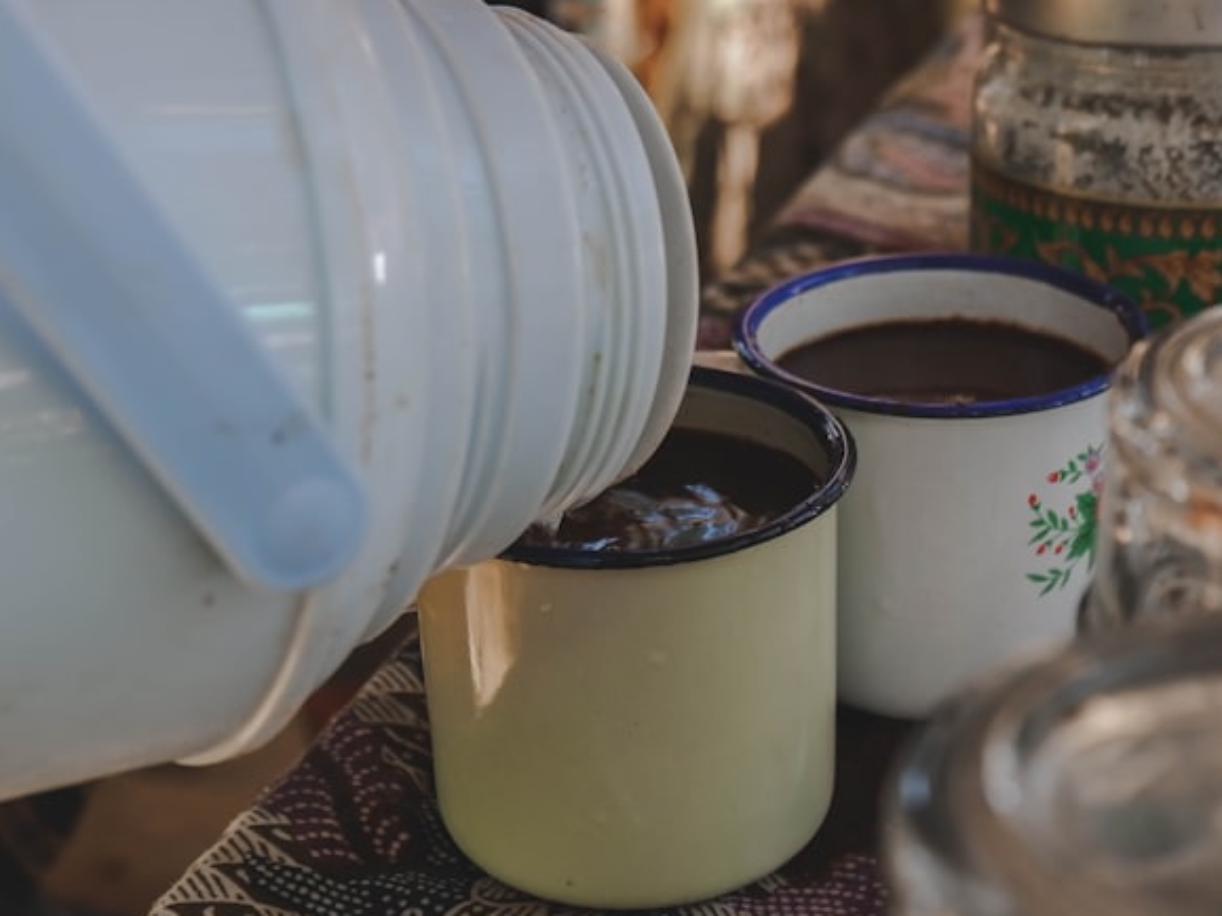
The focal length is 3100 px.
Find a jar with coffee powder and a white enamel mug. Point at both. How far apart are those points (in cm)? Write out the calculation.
Jar with coffee powder: at (1212, 77), depth ≈ 63.5 cm
White enamel mug: at (957, 473), depth ≈ 57.9 cm
Offset in the image plane ≈ 10.0 cm
Depth offset = 63.5 - 57.9 = 5.6 cm
Distance = sqrt(offset in the image plane^2 + depth offset^2) = sqrt(10.0^2 + 5.6^2) = 11.5 cm
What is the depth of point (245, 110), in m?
0.429
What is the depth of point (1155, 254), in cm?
65.0
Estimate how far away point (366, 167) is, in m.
0.435
